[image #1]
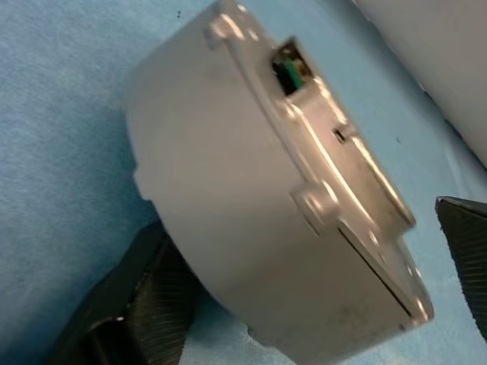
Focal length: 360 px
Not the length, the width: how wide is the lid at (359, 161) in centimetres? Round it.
5cm
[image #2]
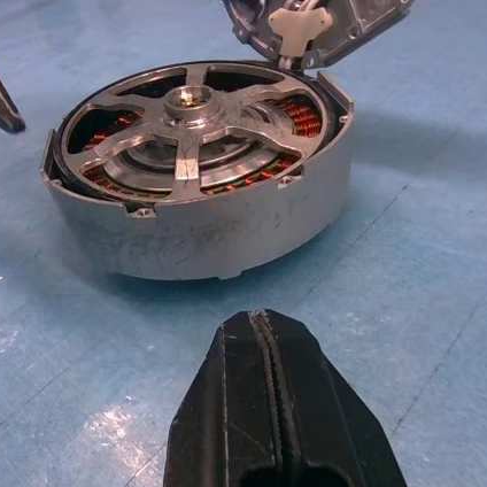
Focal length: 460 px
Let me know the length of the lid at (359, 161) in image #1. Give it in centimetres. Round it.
9cm
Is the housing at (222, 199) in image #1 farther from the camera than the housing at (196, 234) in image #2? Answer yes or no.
no
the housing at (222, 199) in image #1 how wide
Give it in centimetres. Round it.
5cm
